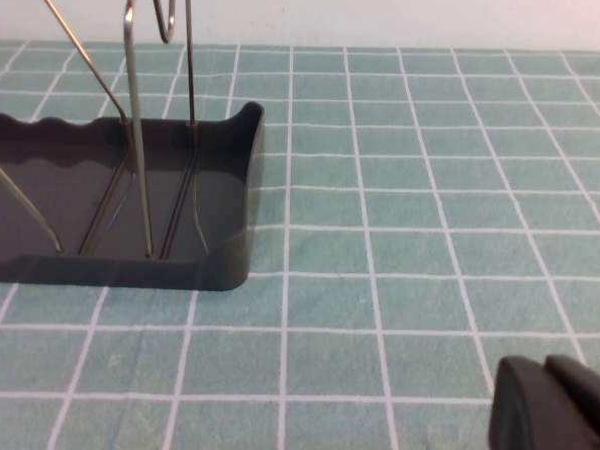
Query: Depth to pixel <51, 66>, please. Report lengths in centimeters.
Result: Roughly 54.3 centimeters
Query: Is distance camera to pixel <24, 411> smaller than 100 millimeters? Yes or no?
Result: No
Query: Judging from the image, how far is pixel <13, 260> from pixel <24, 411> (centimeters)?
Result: Roughly 8.9 centimeters
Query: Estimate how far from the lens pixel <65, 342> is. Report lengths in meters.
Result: Roughly 0.306 meters
